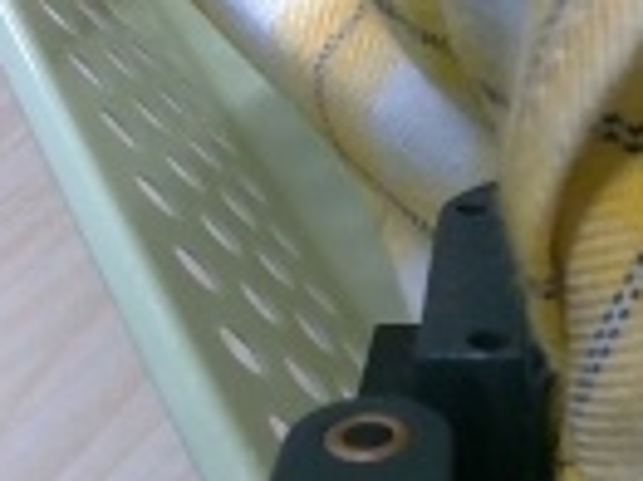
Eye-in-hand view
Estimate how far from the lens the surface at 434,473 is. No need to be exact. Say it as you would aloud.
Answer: Seven centimetres
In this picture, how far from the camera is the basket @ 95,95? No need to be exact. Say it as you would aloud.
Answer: Seventeen centimetres
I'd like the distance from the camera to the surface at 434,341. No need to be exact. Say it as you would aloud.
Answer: Eight centimetres
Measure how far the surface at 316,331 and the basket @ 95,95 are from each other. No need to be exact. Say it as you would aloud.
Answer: Five centimetres
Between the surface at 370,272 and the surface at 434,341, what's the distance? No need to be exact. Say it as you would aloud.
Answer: Fourteen centimetres
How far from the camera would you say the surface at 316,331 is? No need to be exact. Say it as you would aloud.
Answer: Eighteen centimetres
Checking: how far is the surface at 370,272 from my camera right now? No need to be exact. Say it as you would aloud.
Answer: Twenty-two centimetres
